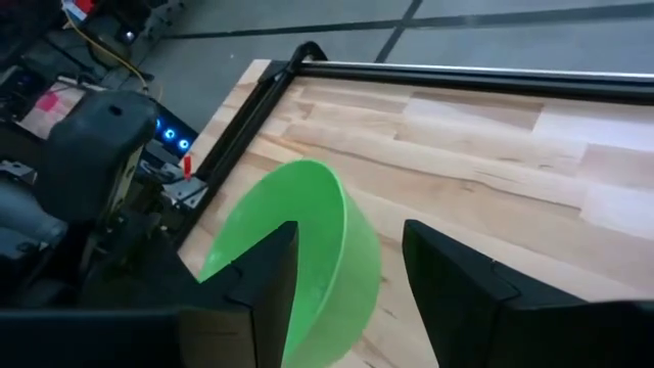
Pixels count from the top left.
sideways offset of the green bowl @ (298, 194) from fingertips (millimetres; positive means left) ... 28
estimated depth of the green bowl @ (298, 194) (millimetres) ... 212
